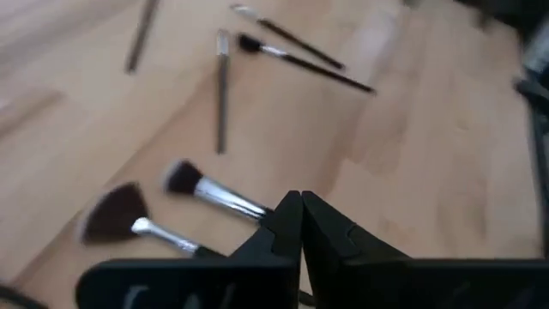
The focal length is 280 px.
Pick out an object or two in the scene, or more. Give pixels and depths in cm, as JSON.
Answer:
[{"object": "round brush", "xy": [184, 178], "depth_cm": 19.7}, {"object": "fan brush", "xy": [111, 214], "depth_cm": 17.4}]

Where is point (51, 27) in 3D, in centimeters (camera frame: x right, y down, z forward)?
(-19.1, -11.0, 23.2)

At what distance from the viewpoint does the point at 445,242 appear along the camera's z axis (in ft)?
0.758

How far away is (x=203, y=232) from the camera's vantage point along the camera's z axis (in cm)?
18.3

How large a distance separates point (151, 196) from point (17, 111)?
0.365 ft

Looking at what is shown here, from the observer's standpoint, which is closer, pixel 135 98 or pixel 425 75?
pixel 135 98

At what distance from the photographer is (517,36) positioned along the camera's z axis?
467 mm

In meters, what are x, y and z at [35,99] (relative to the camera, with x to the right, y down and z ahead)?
(-0.173, -0.041, 0.197)

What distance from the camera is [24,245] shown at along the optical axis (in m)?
0.154

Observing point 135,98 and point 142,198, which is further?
point 135,98

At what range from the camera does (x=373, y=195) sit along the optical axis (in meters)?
0.235

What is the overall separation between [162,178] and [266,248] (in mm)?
152

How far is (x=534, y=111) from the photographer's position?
37.6 centimetres

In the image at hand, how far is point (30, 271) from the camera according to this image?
0.149m

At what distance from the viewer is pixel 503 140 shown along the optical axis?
327 mm

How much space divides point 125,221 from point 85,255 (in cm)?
2.7

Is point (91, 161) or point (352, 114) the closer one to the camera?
point (91, 161)

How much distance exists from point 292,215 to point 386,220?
171 millimetres
